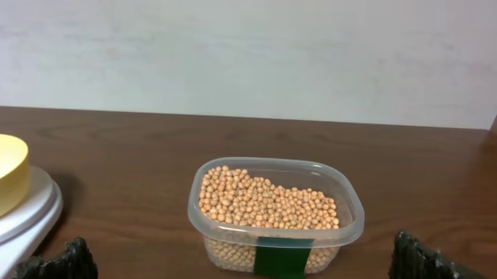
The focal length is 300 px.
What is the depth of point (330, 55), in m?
0.58
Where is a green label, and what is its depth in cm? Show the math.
Position in the image: (279, 262)
Opposite edges: (256, 253), (306, 261)
Size in pixels = sqrt((306 - 256)^2 + (261 - 253)^2) = 51 px
Physical size: about 4.6 cm
Depth = focal length * physical size / size in pixels = 300 * 4.6 / 51 = 27.1 cm
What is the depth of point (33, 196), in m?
0.31
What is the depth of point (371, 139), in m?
0.59
